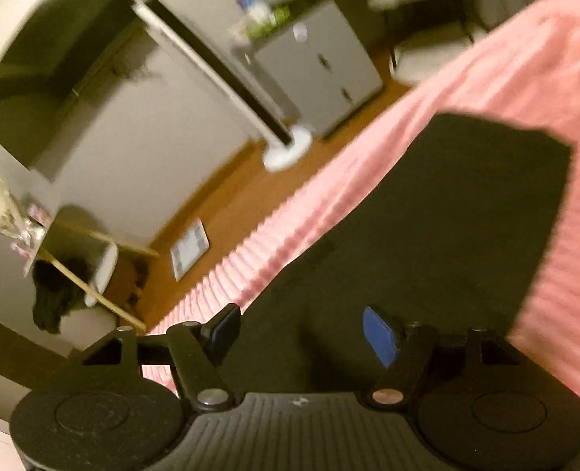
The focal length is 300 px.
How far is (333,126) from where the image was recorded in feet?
4.074

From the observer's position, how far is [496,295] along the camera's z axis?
0.496 feet

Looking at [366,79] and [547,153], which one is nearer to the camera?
[547,153]

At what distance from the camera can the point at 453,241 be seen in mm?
188

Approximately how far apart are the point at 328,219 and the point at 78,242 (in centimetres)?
167.3

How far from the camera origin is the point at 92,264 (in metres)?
1.479

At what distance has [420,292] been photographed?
184 mm

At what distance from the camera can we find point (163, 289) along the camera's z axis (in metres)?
1.453

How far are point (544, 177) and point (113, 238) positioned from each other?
1.819m

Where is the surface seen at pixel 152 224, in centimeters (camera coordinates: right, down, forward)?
(-80.4, -6.5, 160.5)

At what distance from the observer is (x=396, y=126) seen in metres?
0.313

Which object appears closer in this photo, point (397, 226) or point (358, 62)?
point (397, 226)

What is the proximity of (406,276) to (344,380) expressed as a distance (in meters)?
0.085

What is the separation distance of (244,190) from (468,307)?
138.6 cm

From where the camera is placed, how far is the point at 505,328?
0.140m

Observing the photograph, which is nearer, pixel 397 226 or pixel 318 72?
pixel 397 226

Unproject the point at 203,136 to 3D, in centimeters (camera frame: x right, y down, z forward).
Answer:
(-46.8, -52.7, 147.8)

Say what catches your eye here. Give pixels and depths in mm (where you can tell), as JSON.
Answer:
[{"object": "pant leg", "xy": [436, 226], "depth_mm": 204}, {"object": "scale", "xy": [189, 248], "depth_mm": 1478}, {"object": "grey cabinet", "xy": [321, 75], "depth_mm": 1069}, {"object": "bedspread", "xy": [543, 75]}]
